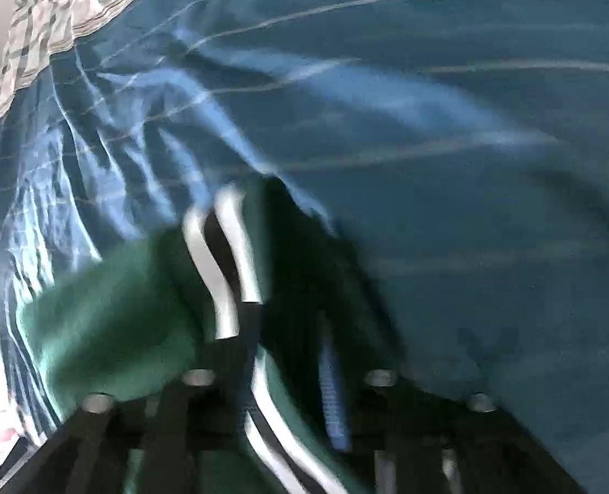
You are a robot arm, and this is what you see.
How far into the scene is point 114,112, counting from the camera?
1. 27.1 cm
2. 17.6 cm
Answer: 1
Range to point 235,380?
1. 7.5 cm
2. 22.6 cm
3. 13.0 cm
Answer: 1
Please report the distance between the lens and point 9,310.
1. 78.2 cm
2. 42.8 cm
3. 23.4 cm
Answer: 2
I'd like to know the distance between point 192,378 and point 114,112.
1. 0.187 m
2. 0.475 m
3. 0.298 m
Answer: 3
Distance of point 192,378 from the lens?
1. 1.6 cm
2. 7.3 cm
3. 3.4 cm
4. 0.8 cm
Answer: 2
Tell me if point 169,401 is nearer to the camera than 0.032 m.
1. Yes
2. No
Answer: 2
